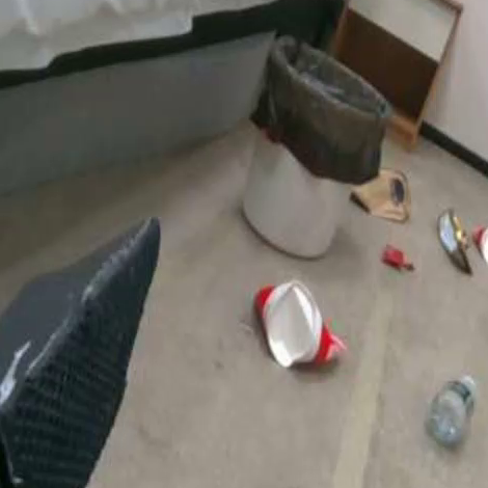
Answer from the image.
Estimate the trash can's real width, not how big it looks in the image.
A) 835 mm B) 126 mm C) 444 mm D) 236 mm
D)
